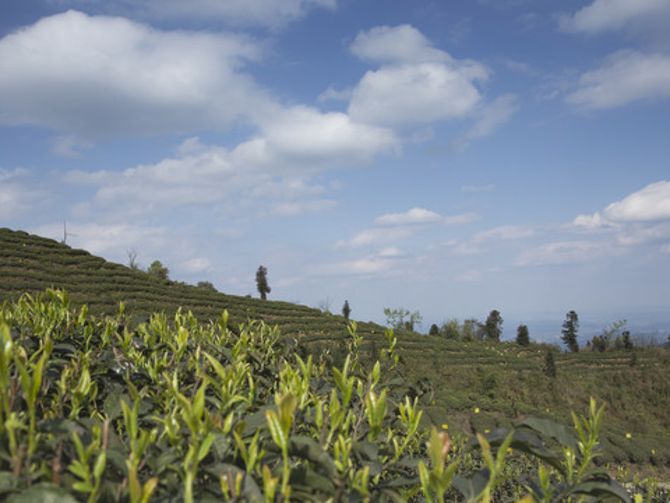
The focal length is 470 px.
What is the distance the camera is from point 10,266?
84.8 feet

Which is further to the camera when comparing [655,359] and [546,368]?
[655,359]

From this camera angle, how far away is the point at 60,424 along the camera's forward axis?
0.95 meters

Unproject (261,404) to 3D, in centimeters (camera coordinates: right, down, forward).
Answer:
(-25, 52, 160)

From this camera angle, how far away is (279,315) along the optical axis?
30448 mm

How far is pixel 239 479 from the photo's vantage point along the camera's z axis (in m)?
0.83

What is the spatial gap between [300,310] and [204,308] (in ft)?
24.3

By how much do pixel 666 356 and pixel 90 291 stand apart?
1279 inches

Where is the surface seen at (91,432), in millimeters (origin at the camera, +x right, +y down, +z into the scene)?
(-535, 398, 1046)

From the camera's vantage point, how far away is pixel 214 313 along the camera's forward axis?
26.8m

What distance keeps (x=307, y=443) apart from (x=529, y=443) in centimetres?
52

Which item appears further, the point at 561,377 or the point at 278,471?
the point at 561,377

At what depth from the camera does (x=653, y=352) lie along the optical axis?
28512 mm

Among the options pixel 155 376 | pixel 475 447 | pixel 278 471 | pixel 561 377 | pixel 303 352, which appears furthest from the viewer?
pixel 561 377

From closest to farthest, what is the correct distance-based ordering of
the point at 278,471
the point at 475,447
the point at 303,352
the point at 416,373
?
the point at 278,471, the point at 475,447, the point at 303,352, the point at 416,373

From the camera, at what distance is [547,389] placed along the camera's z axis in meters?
19.3

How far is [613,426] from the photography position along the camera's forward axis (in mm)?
15802

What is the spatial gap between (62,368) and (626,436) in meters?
16.4

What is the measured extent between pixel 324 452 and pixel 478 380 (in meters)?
19.2

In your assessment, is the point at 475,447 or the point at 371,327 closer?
the point at 475,447

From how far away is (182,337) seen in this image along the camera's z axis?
174 centimetres

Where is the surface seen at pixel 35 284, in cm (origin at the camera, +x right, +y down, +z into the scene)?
(-1526, 170, 2436)

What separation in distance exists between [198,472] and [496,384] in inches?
737
